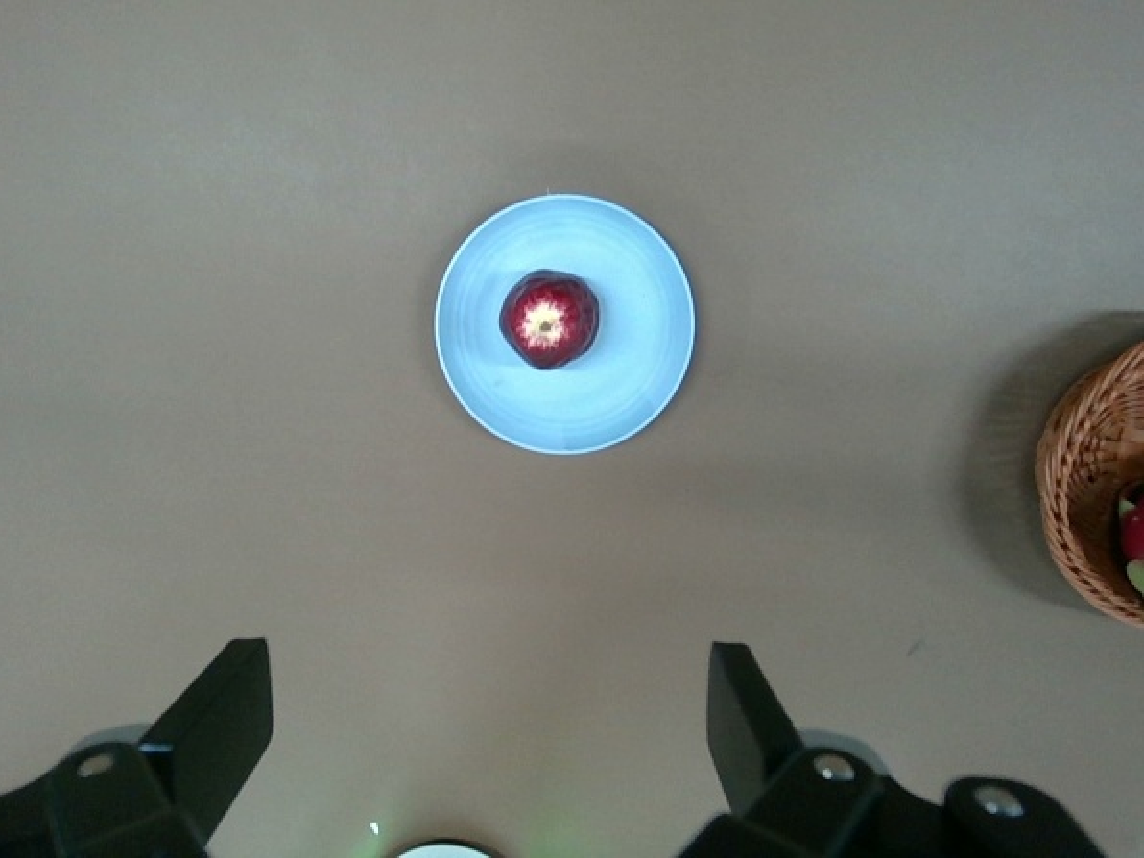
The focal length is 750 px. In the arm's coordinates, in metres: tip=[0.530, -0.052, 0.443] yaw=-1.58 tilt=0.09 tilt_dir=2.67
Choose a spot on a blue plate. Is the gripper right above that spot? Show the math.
Blue plate: at (578, 407)
Spot straight below the gripper: (544, 391)
Gap right in the image ≈ 0.026 m
Gap up in the image ≈ -0.013 m
Image right, in the arm's axes = (cos(yaw), sin(yaw)) = (cos(-1.58), sin(-1.58)) = (-0.009, -1.000)
Image up, in the arm's axes = (-sin(yaw), cos(yaw)) = (1.000, -0.009)
Move = gap right * image right + gap up * image up = 0.026 * (-0.009, -1.000) + (-0.013) * (1.000, -0.009) = (-0.013, -0.026) m
Target = tip + move = (0.530, -0.052) + (-0.013, -0.026) = (0.517, -0.078) m
Length of the move = sqrt((-0.013)^2 + (-0.026)^2) = 0.029 m
Lined up (within 0.02 m)? 0.029 >= 0.02, so no
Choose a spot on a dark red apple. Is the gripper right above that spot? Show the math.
Dark red apple: at (549, 315)
Spot straight below the gripper: (544, 391)
Gap right in the image ≈ 0.006 m
Gap up in the image ≈ 0.064 m
Image right, in the arm's axes = (cos(yaw), sin(yaw)) = (cos(-1.58), sin(-1.58)) = (-0.009, -1.000)
Image up, in the arm's axes = (-sin(yaw), cos(yaw)) = (1.000, -0.009)
Move = gap right * image right + gap up * image up = 0.006 * (-0.009, -1.000) + 0.064 * (1.000, -0.009) = (0.064, -0.007) m
Target = tip + move = (0.530, -0.052) + (0.064, -0.007) = (0.594, -0.059) m
Length of the move = sqrt(0.064^2 + (-0.007)^2) = 0.064 m
Lined up (within 0.02 m)? 0.064 >= 0.02, so no
